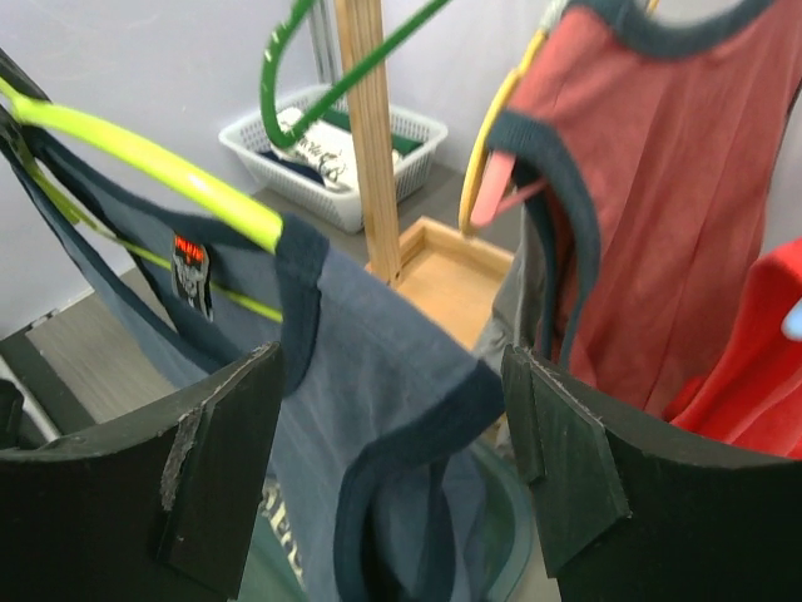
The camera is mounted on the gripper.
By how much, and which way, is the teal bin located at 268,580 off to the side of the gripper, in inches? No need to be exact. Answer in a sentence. I need to move sideways to line up with the teal bin located at 268,580, and the move is 5 inches to the left.
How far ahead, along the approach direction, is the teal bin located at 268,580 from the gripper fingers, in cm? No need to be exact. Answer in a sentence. In the pointing direction, the distance still to close between the jaws and the teal bin located at 268,580 is 1 centimetre.
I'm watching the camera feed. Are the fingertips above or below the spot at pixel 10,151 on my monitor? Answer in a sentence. In the picture, the fingertips are below the spot at pixel 10,151.
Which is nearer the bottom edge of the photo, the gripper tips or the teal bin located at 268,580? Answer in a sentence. The teal bin located at 268,580 is closer to the bottom edge than the gripper tips.
